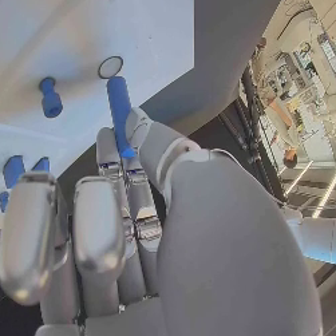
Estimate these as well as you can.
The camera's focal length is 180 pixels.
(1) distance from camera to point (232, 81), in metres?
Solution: 0.393 m
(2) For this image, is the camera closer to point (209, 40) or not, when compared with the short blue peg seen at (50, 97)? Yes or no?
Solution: no
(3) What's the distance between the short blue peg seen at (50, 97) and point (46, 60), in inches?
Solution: 0.8 in
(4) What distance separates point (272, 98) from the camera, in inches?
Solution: 77.2 in
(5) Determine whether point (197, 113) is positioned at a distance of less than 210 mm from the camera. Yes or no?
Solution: no
